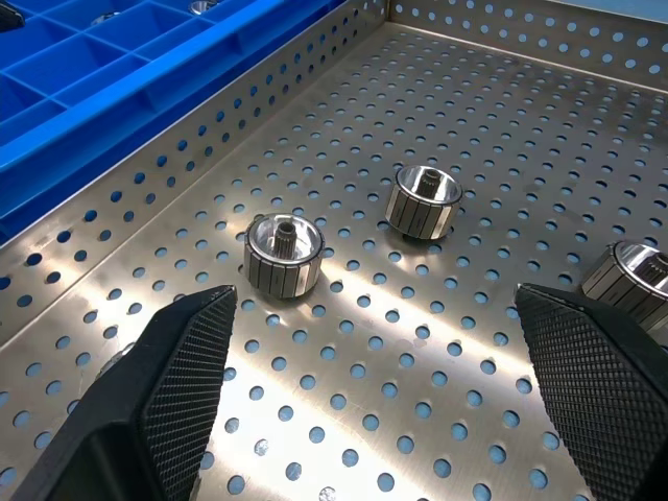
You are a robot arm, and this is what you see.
- Check whether the metal roller at (411, 198) measures more than 0.07 m from side to side. Yes or no?
- No.
- What's the distance from my viewpoint to the metal roller at (411, 198)?
- 0.209 m.
